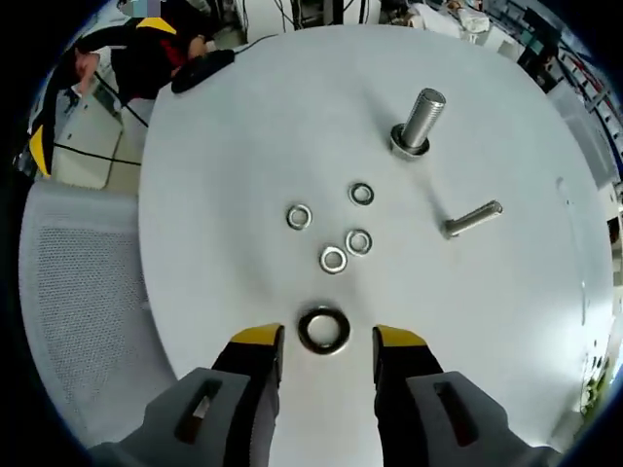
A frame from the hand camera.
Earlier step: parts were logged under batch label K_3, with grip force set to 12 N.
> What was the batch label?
K_3
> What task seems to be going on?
A gripper seems to be positioned to pick up a metal ring from a table of small hardware.
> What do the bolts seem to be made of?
They seem to be made of shiny, silvery metal.
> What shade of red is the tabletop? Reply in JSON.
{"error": "The tabletop is not red", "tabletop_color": "white"}
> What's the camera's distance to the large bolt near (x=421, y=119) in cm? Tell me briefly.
About 11.3cm from the camera.
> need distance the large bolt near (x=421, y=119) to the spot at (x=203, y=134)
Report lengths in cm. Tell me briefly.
About 20.6cm.
